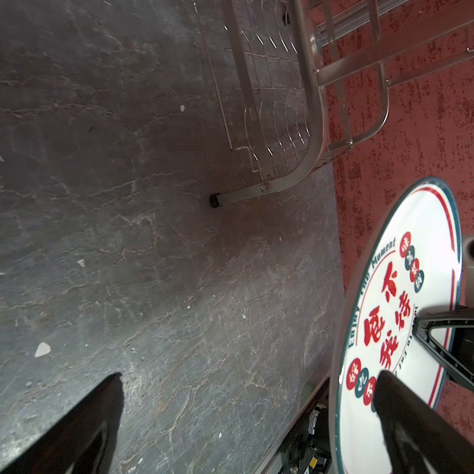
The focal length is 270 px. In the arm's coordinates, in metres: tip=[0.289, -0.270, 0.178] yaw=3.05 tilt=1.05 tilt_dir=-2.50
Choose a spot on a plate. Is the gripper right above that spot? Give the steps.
Plate: at (401, 287)
Going straight down, the gripper lands at: (69, 331)
Gap right in the picture ~ 0.142 m
Gap up in the picture ~ 0.029 m
Picture right, in the arm's axes = (cos(yaw), sin(yaw)) = (cos(3.05), sin(3.05)) = (-0.996, 0.091)
Picture up, in the arm's axes = (-sin(yaw), cos(yaw)) = (-0.091, -0.996)
Move = gap right * picture right + gap up * picture up = 0.142 * (-0.996, 0.091) + 0.029 * (-0.091, -0.996) = (-0.144, -0.016) m
Target = tip + move = (0.289, -0.270) + (-0.144, -0.016) = (0.145, -0.286) m
Distance to move = sqrt((-0.144)**2 + (-0.016)**2) = 0.145 m
Lined up (within 0.02 m)? 0.145 >= 0.02, so no
